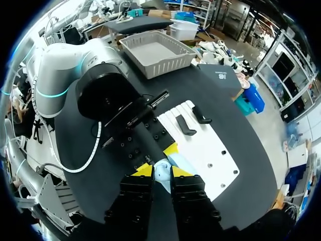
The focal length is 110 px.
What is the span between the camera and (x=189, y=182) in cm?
7.7

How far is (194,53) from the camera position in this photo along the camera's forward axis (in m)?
0.34

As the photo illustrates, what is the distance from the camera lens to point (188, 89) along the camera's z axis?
36.4 cm

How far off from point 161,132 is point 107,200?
0.27 metres

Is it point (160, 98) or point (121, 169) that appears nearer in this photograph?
point (160, 98)

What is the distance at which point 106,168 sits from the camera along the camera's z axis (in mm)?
255

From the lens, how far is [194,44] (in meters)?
1.25

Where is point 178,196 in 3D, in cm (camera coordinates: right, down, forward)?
(1.2, 5.3, 6.7)

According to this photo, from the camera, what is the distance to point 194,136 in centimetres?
29.1

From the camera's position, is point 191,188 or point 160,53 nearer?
point 191,188

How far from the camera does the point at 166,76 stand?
15.14 inches

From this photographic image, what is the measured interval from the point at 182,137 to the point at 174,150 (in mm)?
168

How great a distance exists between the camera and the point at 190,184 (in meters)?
0.07

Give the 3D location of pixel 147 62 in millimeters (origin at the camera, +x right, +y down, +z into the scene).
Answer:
(-69, -288, 419)

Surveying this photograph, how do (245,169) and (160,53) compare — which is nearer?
(245,169)

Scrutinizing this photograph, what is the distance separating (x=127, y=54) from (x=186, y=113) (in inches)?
16.81

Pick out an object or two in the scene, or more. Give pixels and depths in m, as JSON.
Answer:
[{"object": "blue case", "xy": [161, 173], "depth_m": 0.104}, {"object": "white board", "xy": [213, 151], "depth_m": 0.276}]

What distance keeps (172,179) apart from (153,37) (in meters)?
0.70
